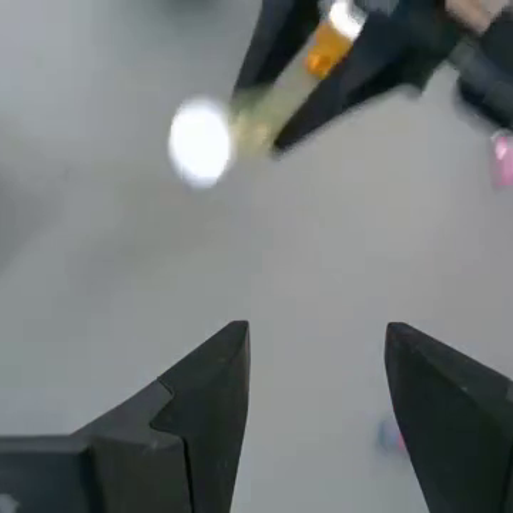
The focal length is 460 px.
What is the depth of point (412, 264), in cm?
41.8
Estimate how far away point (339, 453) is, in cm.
32.2
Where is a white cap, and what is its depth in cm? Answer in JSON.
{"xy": [203, 144], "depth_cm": 16.3}
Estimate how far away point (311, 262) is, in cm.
37.5
